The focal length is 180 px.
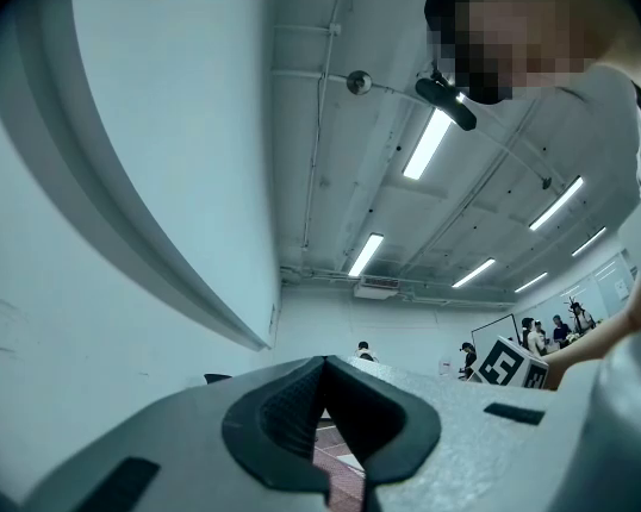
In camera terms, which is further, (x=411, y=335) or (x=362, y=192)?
(x=411, y=335)

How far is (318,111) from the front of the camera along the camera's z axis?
1399 millimetres

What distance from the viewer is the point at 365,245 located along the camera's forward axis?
2.726 metres

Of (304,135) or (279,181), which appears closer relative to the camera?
(304,135)

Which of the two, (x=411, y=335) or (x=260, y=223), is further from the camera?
(x=411, y=335)

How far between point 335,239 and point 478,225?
3.145 meters

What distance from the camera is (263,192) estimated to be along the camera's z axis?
1.846 meters

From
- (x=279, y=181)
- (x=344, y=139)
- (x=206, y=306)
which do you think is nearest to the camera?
(x=206, y=306)

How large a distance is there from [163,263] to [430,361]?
5.633m

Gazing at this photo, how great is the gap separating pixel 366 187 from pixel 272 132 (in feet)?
4.526

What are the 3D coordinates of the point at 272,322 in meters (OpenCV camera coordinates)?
(-0.956, 1.299, 3.335)

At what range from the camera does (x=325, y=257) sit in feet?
12.853

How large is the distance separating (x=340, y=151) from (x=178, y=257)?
6.906ft

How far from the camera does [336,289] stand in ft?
15.330

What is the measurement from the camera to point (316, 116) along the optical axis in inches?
63.80

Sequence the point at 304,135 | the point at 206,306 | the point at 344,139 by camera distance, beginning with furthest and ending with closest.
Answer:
the point at 344,139 → the point at 304,135 → the point at 206,306

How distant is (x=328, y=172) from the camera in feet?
7.587

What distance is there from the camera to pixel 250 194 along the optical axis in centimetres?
145.1

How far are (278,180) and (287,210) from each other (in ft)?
1.691

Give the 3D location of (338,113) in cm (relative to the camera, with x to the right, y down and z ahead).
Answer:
(19.8, -156.0, 169.9)

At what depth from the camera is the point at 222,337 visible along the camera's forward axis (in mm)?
1416

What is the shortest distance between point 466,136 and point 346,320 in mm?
4259

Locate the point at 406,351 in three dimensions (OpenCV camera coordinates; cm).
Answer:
(223.5, 244.8, 399.1)
